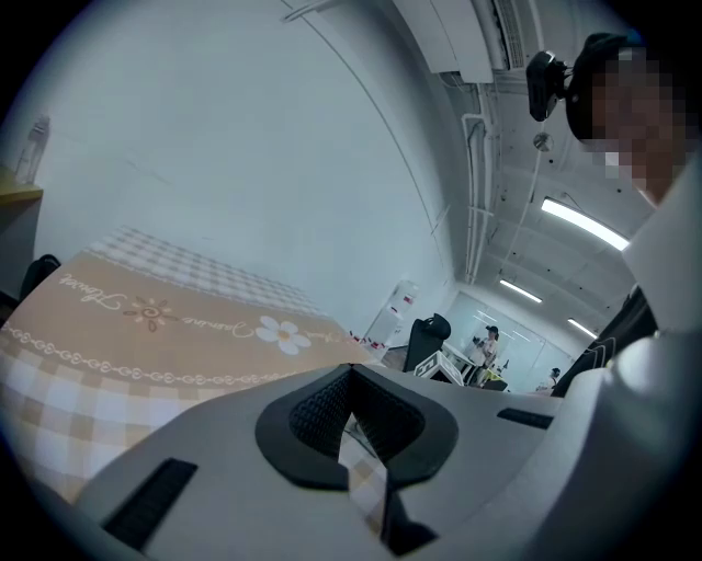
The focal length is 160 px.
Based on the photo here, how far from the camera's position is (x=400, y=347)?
141.39 inches

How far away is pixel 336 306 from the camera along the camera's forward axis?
4.827ft

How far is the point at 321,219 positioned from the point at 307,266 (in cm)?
32.7

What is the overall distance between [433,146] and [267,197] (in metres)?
1.872

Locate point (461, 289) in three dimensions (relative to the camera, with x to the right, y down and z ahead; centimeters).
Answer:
(327.8, 22.4, 438.1)

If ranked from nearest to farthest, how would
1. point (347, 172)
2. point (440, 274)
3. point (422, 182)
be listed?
point (347, 172)
point (422, 182)
point (440, 274)

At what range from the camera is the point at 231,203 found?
2.127ft

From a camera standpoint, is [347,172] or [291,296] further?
[347,172]

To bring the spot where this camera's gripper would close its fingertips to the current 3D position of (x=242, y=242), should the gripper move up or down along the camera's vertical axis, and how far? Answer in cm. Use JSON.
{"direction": "up", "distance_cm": 25.9}

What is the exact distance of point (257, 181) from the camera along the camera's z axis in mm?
682

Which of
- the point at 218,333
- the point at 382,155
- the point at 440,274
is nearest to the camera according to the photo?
the point at 218,333

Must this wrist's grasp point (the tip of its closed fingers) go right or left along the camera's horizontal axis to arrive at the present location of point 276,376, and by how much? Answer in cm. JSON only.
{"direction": "left", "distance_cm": 16.8}

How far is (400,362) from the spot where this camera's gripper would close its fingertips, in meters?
3.305

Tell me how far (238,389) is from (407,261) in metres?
2.068

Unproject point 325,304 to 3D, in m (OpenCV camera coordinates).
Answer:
(-0.211, 0.182, 1.362)

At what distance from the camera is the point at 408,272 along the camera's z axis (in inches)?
85.18

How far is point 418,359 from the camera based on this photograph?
1.160 m

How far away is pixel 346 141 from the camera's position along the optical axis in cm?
87.3

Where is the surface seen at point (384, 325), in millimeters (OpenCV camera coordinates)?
(430, 558, 2045)

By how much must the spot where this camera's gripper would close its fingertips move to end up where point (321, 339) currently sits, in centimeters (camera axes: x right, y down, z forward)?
(-11.5, 15.9, 48.5)

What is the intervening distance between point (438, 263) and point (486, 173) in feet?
5.681

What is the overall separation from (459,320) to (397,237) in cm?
396.2

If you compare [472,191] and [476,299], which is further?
[476,299]

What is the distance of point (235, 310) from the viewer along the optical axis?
43.8 centimetres

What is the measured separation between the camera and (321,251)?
3.702ft

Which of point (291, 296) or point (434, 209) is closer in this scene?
point (291, 296)

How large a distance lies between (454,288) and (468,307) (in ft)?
2.249
